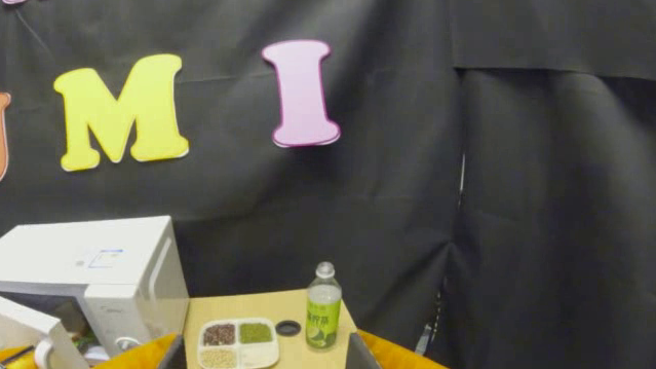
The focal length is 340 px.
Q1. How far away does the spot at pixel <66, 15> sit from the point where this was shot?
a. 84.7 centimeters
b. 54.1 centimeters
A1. b

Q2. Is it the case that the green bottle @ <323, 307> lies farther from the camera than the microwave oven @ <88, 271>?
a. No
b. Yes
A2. b

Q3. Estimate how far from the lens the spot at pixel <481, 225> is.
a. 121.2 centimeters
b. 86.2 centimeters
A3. b

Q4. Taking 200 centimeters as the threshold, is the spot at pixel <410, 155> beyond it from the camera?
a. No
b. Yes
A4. a

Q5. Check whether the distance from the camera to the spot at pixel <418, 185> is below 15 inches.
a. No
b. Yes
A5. a

